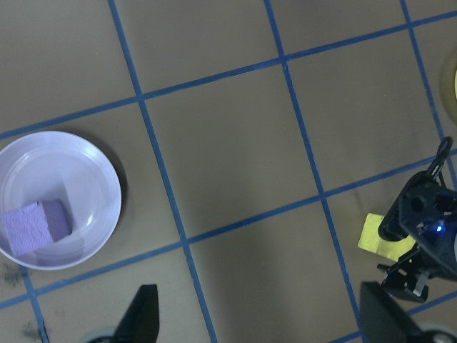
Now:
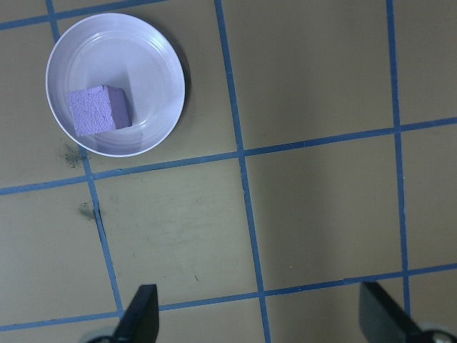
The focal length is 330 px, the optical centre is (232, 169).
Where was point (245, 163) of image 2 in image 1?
[190, 251]
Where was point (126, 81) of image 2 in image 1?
[63, 191]
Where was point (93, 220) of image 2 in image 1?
[38, 340]
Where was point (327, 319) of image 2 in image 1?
out of view
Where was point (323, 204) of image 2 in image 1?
[272, 277]
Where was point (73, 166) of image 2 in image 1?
[14, 285]
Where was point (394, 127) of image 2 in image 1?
[319, 194]
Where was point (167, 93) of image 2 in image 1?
[105, 197]
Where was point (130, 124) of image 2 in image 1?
[70, 232]
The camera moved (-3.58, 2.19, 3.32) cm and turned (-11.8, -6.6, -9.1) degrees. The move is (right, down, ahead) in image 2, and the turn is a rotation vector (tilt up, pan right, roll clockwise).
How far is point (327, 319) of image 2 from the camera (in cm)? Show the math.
In image 1: out of view, so can't triangulate
Estimated depth ≈ 56.0 cm
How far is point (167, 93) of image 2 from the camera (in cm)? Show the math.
In image 1: (105, 197)
Lens distortion: small
With the camera's turn undone = (105, 197) rotated by (11.8, 6.6, 9.1) degrees = (149, 112)
Parallax in y = 112 − 93 = 19 px
Pixels from centre = 112 − 169 = -57 px
Depth = (focal length × move down − pixels from centre × move ahead) / parallax = (330 × 2.19 − (-57) × 3.32) / 19 = (722.7 − (-189.24)) / 19 = 911.94 / 19 = 48.0 cm
